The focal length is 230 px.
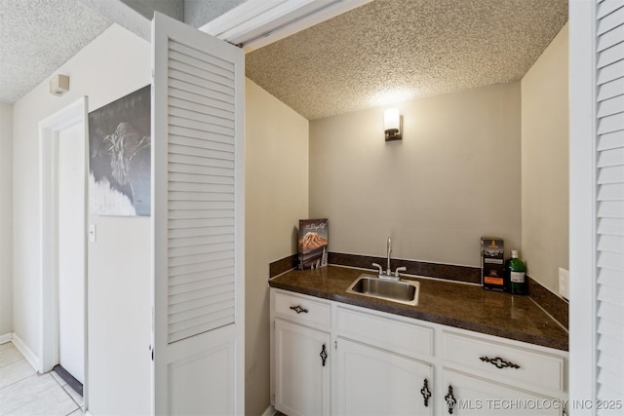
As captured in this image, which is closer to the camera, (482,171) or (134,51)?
(134,51)

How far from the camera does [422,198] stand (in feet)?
5.82

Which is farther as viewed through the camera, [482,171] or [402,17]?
[482,171]

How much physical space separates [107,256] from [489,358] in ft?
6.69

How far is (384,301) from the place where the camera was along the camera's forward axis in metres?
1.27

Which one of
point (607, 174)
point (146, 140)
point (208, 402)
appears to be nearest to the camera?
point (607, 174)

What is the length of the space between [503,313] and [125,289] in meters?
1.95

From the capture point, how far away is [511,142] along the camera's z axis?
59.1 inches

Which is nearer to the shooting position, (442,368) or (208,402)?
(208,402)

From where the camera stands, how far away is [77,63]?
5.00 feet

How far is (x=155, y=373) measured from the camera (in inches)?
30.3

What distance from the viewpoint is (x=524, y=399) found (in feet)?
3.21

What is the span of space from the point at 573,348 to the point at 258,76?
5.80 feet

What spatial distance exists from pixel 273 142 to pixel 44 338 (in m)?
2.57

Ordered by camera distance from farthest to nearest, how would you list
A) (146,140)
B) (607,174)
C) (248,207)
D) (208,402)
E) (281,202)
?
1. (281,202)
2. (248,207)
3. (146,140)
4. (208,402)
5. (607,174)

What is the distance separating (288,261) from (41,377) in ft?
7.54

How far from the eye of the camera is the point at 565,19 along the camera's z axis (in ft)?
3.26

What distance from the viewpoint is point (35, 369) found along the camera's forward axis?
200 centimetres

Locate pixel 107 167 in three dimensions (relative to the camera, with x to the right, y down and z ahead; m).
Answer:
(-1.15, -0.23, 1.28)

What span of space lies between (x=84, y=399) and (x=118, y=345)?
2.27ft

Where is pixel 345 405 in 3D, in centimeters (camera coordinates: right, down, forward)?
(20, 118, 136)

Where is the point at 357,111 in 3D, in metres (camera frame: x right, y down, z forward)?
(0.40, -0.84, 2.00)

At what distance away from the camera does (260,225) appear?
1557 millimetres
